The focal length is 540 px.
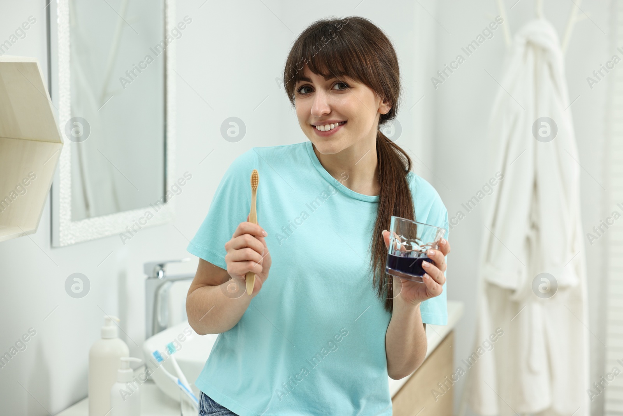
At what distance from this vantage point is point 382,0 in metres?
1.90

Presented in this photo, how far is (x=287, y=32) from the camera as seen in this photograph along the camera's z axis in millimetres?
2016

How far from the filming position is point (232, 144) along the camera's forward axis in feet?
5.74

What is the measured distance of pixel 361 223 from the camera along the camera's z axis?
957 millimetres

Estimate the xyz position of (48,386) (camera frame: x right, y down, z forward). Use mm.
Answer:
(-534, 363, 1089)

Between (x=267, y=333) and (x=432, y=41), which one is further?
(x=432, y=41)

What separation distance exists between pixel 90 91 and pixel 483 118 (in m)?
1.55

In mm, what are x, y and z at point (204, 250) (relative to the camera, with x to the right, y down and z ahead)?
(-176, 70, 883)

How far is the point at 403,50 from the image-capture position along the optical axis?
1.87 metres

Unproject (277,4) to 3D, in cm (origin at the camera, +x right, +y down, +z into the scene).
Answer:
(-13, -75, 199)

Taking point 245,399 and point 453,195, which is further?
point 453,195

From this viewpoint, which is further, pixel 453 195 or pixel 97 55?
pixel 453 195

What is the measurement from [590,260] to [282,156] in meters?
1.60

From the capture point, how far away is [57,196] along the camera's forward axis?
1.08 meters

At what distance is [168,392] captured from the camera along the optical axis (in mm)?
1156

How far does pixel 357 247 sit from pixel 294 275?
125 mm

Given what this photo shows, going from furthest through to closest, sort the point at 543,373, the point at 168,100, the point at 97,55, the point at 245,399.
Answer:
the point at 543,373, the point at 168,100, the point at 97,55, the point at 245,399

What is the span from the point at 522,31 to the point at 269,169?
4.29ft

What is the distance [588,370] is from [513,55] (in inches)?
44.0

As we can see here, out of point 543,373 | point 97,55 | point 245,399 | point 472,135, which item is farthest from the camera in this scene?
point 472,135

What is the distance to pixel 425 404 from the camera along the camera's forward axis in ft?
5.48

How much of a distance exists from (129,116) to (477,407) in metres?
1.54

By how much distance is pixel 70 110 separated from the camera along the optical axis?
43.3 inches
